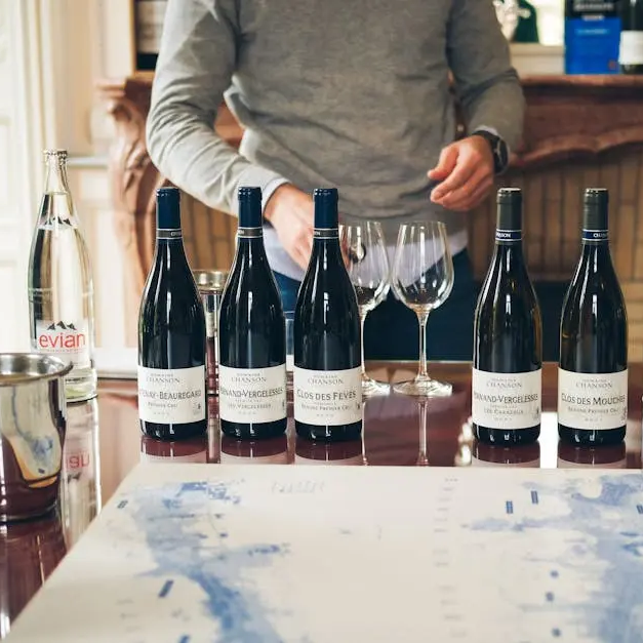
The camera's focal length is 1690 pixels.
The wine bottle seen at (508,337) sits 1.98 metres from the camera.
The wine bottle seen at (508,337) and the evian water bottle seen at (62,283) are 0.61 metres apart.
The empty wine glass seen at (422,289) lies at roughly 2.19 metres from the camera.
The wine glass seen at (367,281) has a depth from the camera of 2.15 metres.
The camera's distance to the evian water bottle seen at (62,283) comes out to 2.20 metres.
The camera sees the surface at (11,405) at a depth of 1.69 metres.
